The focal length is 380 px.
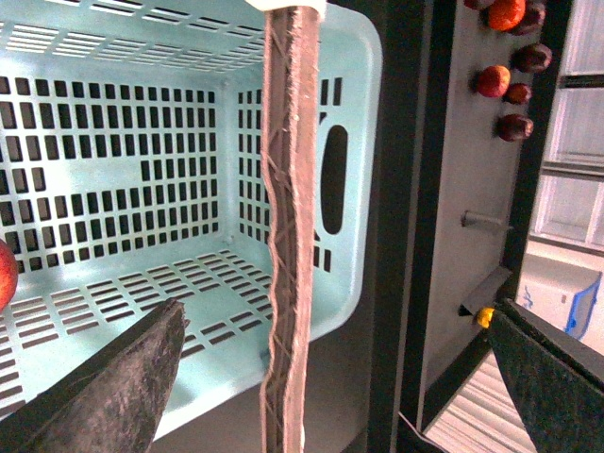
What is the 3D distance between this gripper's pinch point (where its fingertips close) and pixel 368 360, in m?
0.80

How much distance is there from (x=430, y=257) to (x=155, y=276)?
0.60 m

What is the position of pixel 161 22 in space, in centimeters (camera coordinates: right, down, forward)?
(-9.4, -14.1, 25.2)

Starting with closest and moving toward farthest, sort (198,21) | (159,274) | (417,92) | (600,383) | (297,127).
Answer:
(600,383)
(297,127)
(198,21)
(159,274)
(417,92)

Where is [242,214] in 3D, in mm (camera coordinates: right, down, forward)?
(-72, -20, 460)

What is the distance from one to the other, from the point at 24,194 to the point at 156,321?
1.046 feet

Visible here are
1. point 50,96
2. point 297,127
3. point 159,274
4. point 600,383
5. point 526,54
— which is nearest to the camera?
point 600,383

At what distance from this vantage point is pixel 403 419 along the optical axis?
3.120 feet

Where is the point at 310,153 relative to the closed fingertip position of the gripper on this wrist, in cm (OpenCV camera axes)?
(-0.6, -4.8, 2.6)

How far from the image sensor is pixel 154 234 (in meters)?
0.41

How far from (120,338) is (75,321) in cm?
28.8

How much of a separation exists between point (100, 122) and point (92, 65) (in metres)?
0.05

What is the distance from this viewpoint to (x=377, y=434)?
35.62 inches

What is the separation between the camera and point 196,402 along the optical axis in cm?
26.5

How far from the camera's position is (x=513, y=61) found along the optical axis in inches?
43.68

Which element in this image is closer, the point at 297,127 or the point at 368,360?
the point at 297,127

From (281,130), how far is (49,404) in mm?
93

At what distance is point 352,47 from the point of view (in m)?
0.32

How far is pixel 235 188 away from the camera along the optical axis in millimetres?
456

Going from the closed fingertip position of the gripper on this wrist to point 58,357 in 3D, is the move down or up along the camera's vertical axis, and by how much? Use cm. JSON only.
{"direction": "down", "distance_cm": 7.3}

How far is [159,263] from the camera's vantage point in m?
0.41

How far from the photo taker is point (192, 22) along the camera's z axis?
0.25m

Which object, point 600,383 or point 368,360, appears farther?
point 368,360

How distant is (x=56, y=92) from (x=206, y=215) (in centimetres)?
19.3

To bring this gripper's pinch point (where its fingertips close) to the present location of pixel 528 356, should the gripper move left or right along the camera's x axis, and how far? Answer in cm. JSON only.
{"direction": "right", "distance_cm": 4.2}

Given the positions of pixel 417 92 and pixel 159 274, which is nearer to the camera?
pixel 159 274

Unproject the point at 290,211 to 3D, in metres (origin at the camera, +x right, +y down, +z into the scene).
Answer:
(-0.004, -0.006, 0.127)
